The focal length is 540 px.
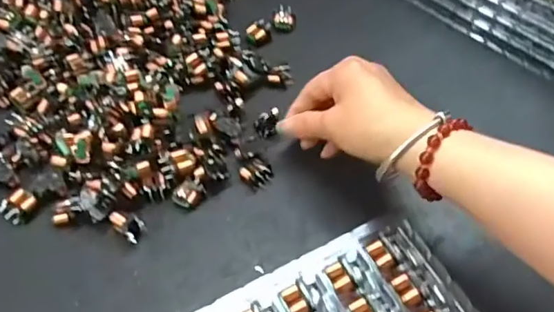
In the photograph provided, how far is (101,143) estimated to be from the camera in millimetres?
395

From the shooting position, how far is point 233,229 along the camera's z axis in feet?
1.295

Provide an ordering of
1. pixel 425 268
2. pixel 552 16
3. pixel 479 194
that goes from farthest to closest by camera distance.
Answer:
pixel 552 16 → pixel 425 268 → pixel 479 194

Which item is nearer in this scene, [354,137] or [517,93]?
[354,137]

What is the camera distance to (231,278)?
1.225 ft

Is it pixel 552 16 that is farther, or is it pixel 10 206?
pixel 552 16

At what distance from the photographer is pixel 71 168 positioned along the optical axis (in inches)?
15.82

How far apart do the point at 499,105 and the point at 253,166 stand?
23.0 centimetres

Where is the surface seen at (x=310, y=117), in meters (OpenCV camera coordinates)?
(0.024, -0.027, 0.381)

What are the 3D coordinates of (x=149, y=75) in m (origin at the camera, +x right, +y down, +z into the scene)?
(-0.109, -0.069, 0.463)

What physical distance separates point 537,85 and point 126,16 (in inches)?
14.80

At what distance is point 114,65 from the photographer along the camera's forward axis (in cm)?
45.3

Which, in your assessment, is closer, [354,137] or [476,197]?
[476,197]

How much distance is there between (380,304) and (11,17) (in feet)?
1.252

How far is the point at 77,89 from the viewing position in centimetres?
44.9

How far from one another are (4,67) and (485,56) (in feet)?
1.388

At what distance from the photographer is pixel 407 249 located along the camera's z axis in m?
0.355

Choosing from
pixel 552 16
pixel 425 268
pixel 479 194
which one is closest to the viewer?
pixel 479 194

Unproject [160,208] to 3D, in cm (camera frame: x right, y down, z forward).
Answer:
(-8.6, 3.9, 40.1)

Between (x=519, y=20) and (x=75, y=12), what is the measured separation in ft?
1.304

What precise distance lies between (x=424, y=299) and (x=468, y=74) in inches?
9.26

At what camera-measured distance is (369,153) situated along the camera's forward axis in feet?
1.153

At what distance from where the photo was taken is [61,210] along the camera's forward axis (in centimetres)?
39.0
